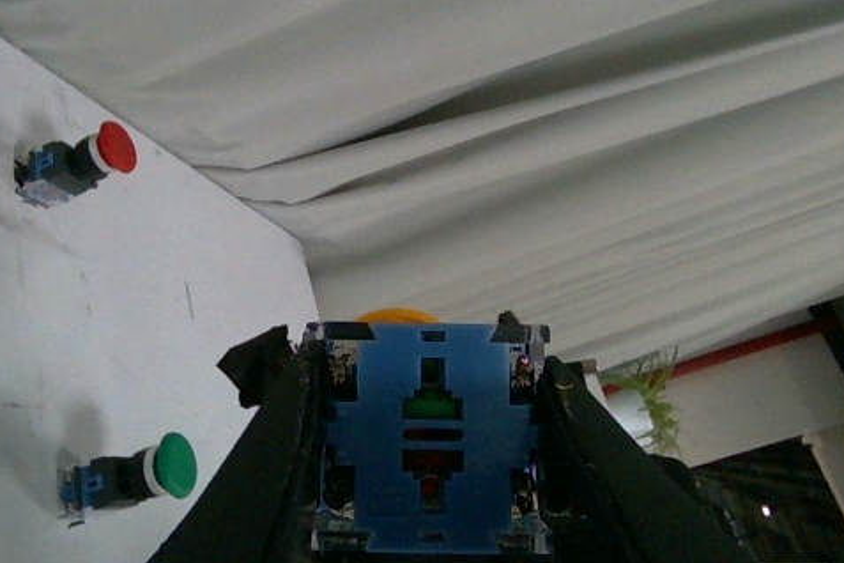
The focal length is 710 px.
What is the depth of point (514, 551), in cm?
9.2
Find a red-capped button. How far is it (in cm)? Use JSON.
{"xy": [115, 144], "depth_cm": 47.0}
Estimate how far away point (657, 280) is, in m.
1.312
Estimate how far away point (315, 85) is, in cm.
63.8
